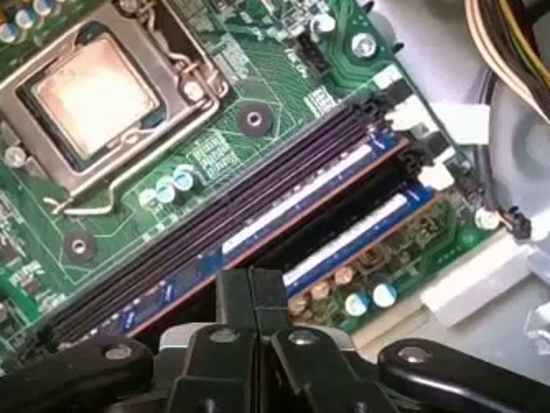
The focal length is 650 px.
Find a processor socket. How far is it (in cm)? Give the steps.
Location: (124, 86)
Opposite edges: (34, 164), (190, 33)
Size in pixels = sqrt((190 - 34)^2 + (164 - 33)^2) = 204 px
True size: about 6.9 cm
Depth = focal length * true size / size in pixels = 650 * 6.9 / 204 = 22.0 cm
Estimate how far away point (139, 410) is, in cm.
10.6
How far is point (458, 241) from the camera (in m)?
0.22
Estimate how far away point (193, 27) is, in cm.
21.7
